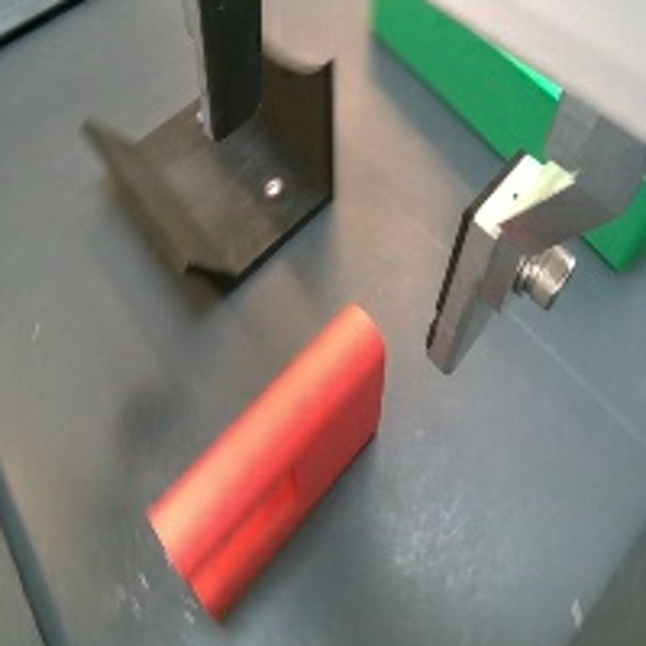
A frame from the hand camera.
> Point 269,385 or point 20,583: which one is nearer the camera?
Point 20,583.
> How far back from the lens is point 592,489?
23.8 centimeters.
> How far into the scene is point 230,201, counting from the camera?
31.3 centimeters.
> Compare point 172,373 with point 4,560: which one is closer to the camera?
Point 4,560.
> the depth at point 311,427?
19.2 centimeters.
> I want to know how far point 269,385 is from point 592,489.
15.8 centimeters.
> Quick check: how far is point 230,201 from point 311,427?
15.8 centimeters.
